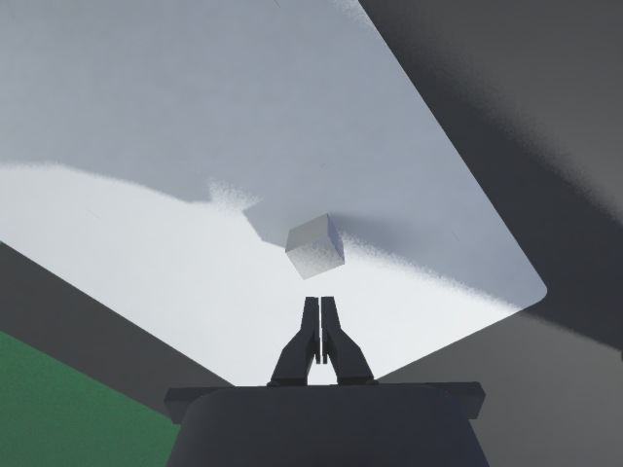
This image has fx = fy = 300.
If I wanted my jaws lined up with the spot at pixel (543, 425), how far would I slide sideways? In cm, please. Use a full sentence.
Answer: Lining my fingers up with the spot at pixel (543, 425) takes a sideways move of 25.2 cm to the right.
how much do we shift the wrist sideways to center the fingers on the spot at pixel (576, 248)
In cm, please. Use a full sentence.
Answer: The TCP must translate sideways to align with the spot at pixel (576, 248), by 18.6 cm to the right.
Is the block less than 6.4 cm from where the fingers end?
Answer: Yep
